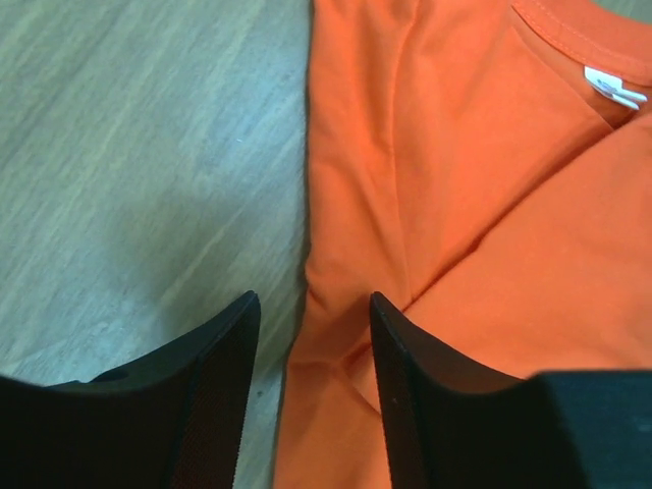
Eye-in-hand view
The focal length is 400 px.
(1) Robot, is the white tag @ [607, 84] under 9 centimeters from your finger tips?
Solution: No.
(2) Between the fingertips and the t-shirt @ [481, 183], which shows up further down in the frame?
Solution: The fingertips.
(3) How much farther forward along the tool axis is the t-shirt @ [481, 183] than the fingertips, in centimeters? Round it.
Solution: 5 centimeters.
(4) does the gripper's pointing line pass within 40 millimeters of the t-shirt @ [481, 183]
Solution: No.
